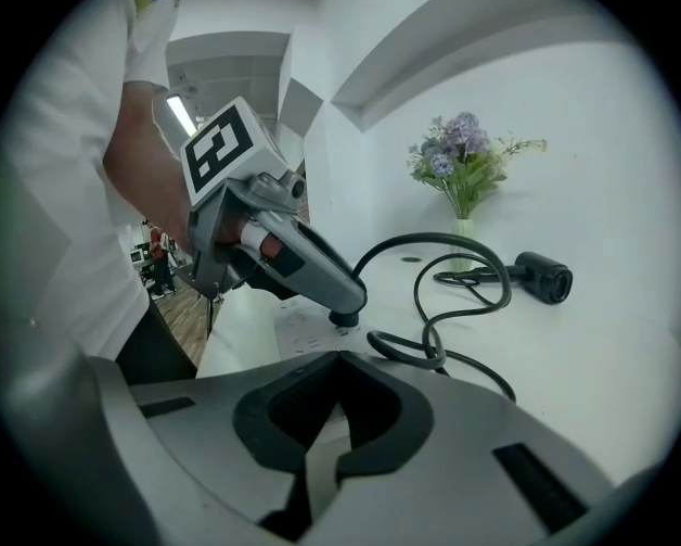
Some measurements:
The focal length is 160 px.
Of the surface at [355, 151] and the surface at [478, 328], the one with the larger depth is the surface at [355, 151].
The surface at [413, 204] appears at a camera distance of 55.0 centimetres.
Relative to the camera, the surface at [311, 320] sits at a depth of 18.5 centimetres.
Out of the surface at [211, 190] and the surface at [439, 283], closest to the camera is the surface at [211, 190].
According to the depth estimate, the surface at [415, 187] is 52.4 centimetres from the camera.
